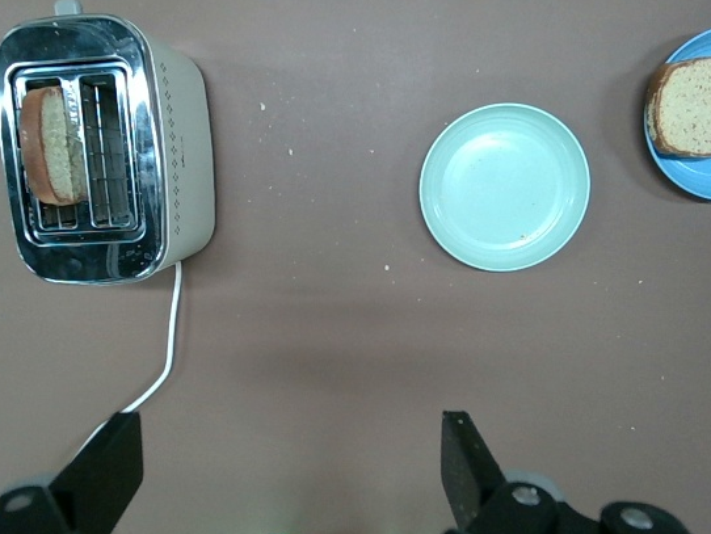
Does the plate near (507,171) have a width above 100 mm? yes
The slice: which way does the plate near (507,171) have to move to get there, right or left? right
